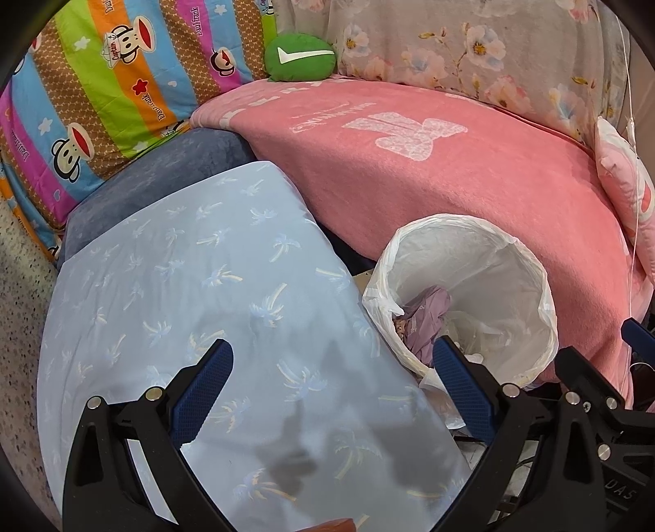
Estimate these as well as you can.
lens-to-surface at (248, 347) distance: 9.7 inches.
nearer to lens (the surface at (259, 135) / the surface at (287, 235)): The surface at (287, 235).
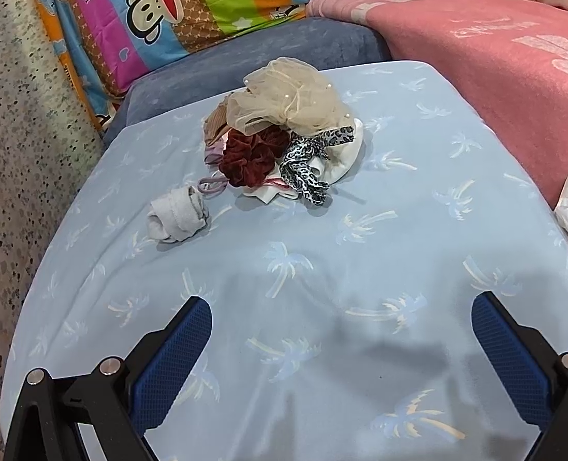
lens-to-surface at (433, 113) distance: 14.4 inches.
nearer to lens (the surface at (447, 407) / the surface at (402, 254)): The surface at (447, 407).
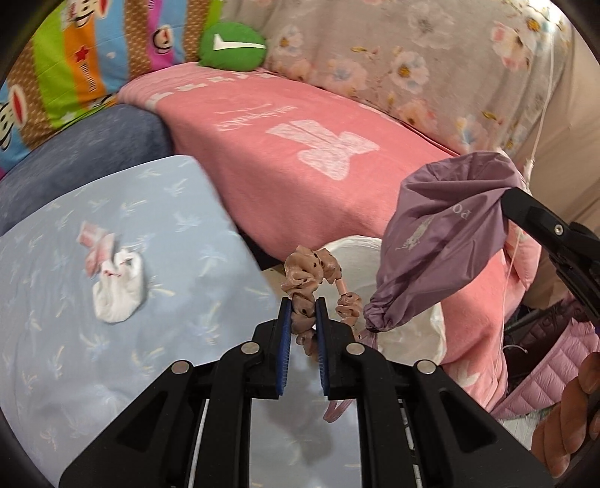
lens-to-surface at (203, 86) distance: 24.4 inches.
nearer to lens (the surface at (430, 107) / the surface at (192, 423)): The surface at (192, 423).
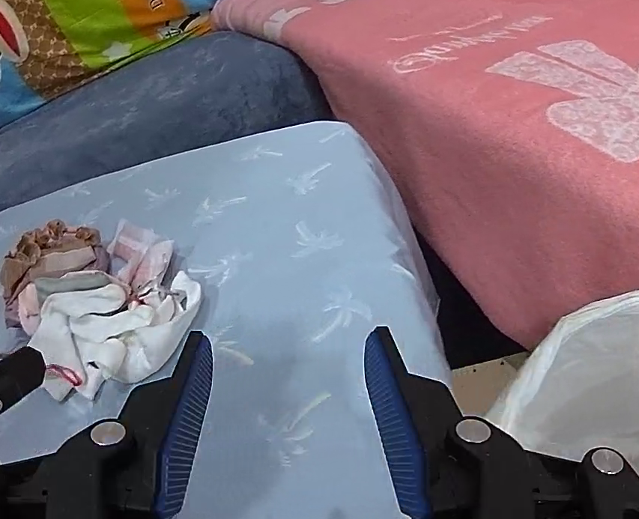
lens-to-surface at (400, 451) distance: 3.6 inches.
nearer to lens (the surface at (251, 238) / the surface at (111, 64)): The surface at (251, 238).
